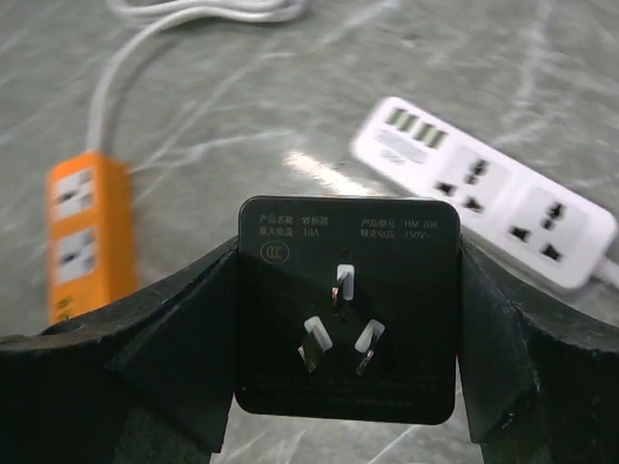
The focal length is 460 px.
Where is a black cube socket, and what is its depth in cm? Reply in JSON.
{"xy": [348, 282], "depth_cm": 12.0}
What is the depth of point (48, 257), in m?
0.381
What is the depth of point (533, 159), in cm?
29.7
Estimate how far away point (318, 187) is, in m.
0.332
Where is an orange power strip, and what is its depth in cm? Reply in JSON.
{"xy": [89, 212], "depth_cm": 34.3}
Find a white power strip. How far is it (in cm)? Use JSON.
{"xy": [536, 223], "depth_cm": 25.6}
